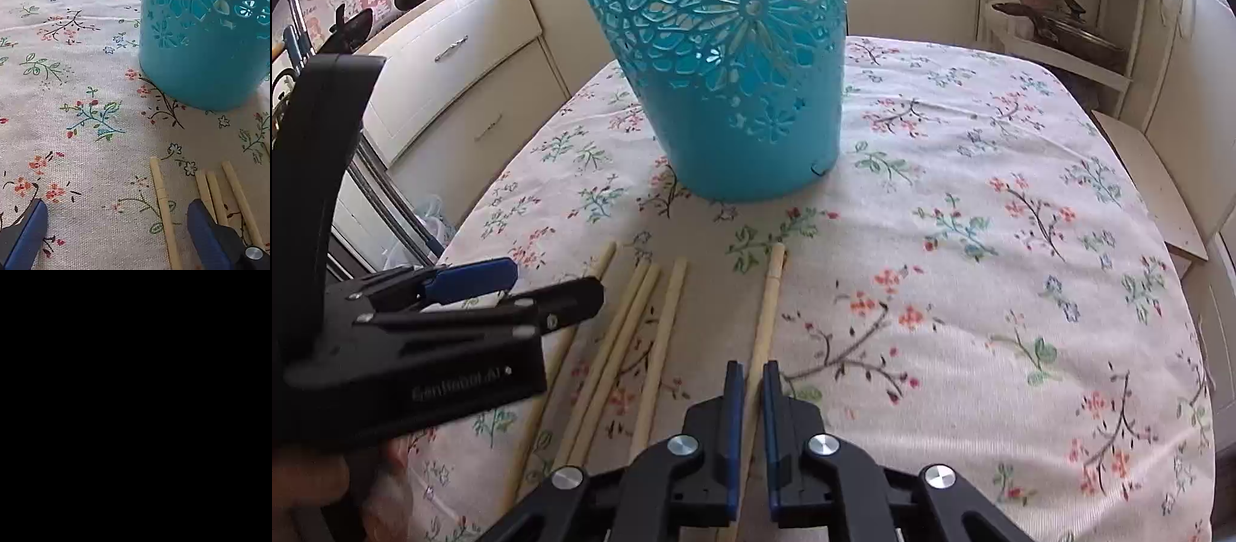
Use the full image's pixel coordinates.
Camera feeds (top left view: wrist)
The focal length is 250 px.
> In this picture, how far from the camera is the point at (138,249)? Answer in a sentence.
Looking through the camera, the point at (138,249) is about 11.4 cm away.
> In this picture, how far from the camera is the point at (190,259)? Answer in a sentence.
Looking through the camera, the point at (190,259) is about 11.3 cm away.
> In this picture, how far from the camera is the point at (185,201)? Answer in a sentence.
Looking through the camera, the point at (185,201) is about 13.1 cm away.
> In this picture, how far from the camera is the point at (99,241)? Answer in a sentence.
Looking through the camera, the point at (99,241) is about 11.3 cm away.
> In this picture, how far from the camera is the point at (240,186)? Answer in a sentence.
Looking through the camera, the point at (240,186) is about 13.6 cm away.
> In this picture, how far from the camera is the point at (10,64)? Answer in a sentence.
Looking through the camera, the point at (10,64) is about 17.0 cm away.
